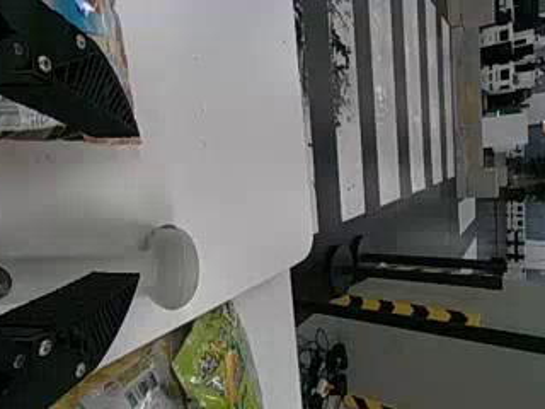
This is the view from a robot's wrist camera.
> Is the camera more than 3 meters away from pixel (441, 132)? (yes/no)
yes
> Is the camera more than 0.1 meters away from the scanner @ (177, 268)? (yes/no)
yes
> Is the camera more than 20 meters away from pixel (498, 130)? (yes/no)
no
